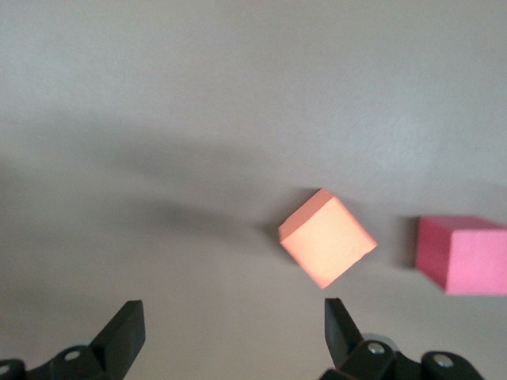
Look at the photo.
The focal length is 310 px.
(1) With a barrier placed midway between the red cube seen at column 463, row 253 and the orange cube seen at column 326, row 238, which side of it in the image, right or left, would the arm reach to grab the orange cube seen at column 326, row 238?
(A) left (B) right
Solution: (A) left
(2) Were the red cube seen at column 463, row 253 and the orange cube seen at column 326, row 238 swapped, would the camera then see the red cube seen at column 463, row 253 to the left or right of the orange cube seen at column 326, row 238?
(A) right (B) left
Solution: (B) left
